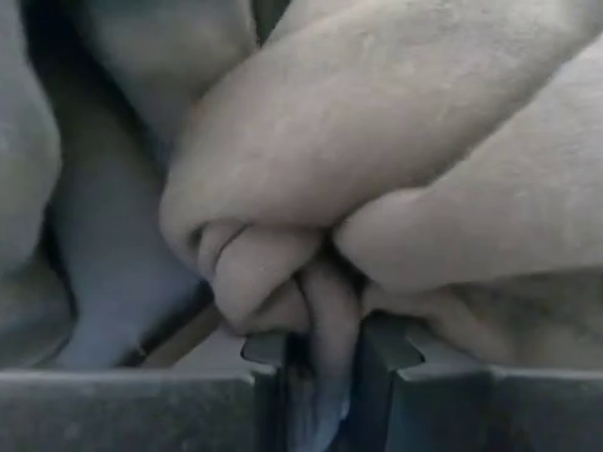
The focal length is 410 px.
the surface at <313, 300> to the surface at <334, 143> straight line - 30 mm
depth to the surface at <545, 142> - 66 mm
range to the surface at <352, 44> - 75 mm
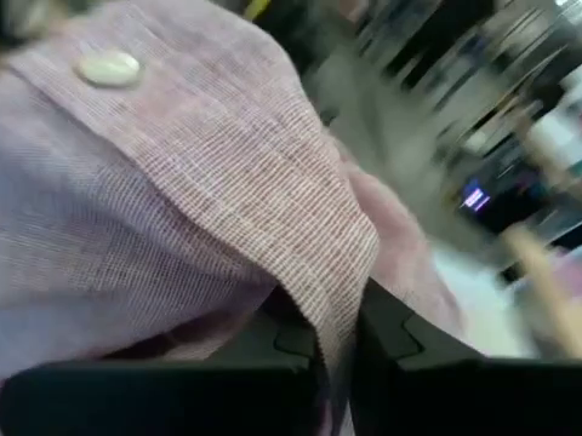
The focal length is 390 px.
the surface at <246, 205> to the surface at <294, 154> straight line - 16 mm
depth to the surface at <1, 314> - 97 mm
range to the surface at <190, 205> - 77 mm
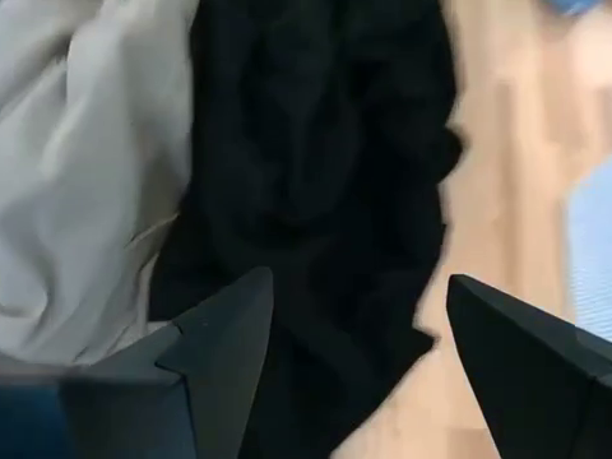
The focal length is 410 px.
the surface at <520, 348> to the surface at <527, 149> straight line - 342 mm
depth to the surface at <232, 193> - 194 mm
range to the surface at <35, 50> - 163 mm
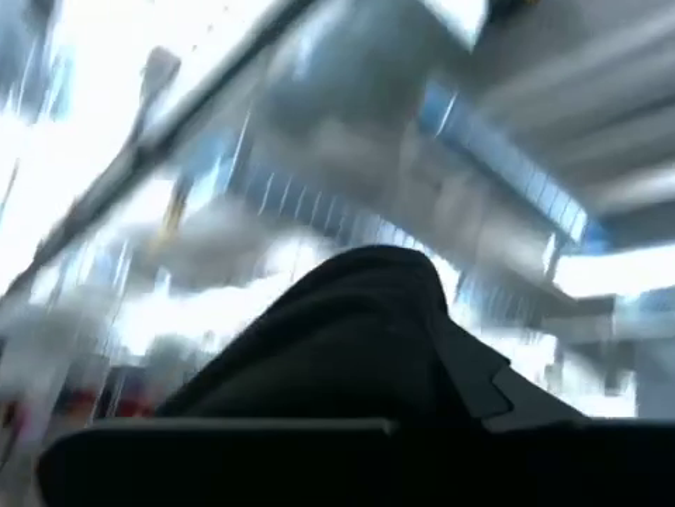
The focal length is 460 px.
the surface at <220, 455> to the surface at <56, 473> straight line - 14 mm
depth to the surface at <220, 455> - 36 mm
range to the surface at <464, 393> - 64 mm
